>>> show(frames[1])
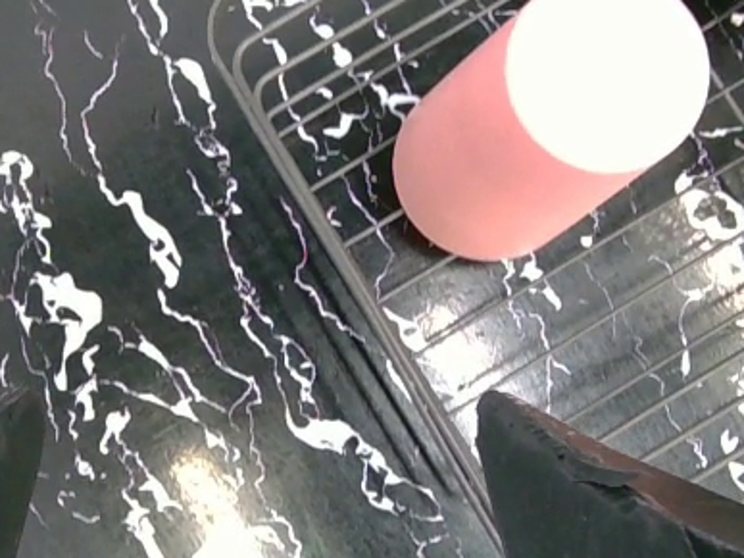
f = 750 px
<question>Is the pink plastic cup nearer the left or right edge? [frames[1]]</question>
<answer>right</answer>
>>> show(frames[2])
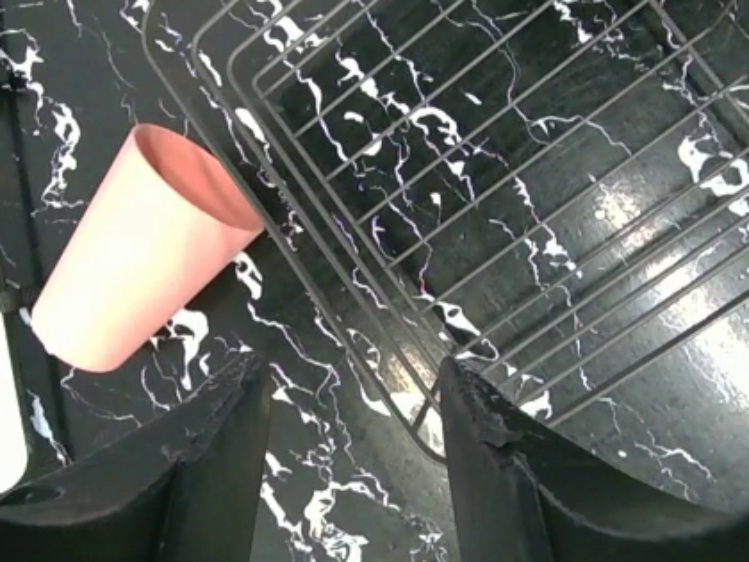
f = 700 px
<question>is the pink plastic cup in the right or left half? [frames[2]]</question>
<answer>left</answer>
